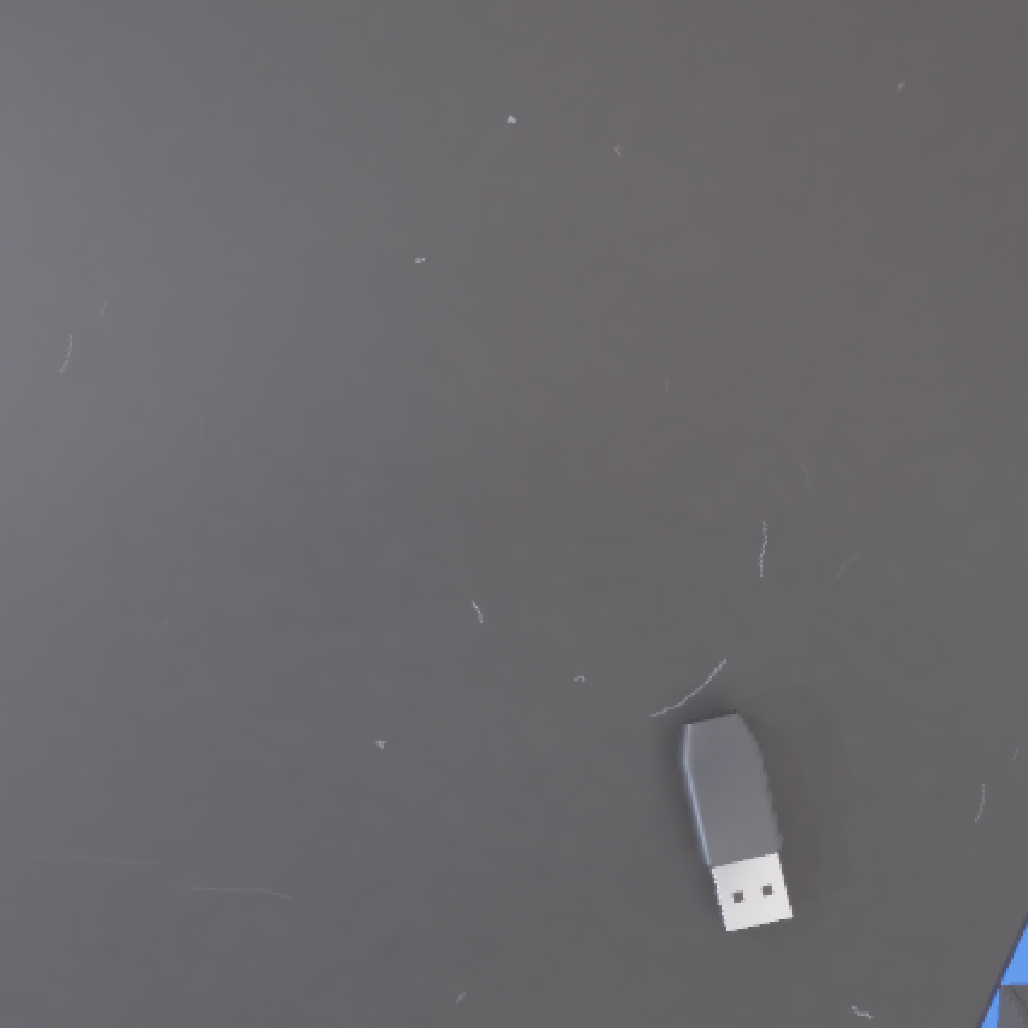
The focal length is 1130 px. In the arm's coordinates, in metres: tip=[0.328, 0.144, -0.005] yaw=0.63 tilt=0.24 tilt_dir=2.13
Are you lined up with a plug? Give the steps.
Plug: pixel (734, 819)
Going straight down, the gripper lands at: (506, 826)
Offset right in the image ≈ 0.040 m
Offset up in the image ≈ 0.004 m
Image right, in the arm's axes = (cos(yaw), sin(yaw)) = (cos(0.63), sin(0.63)) = (0.808, 0.589)
Image up, in the arm's axes = (-sin(yaw), cos(yaw)) = (-0.589, 0.808)
Move = offset right · image right + offset up · image up = 0.040 · (0.808, 0.589) + 0.004 · (-0.589, 0.808) = (0.030, 0.027) m
Goal = tip + move = (0.328, 0.144) + (0.030, 0.027) = (0.358, 0.171) m
Distance to move = √(0.030² + 0.027²) = 0.040 m
Lined up (within 0.02 m)? 0.040 ≥ 0.02, so no
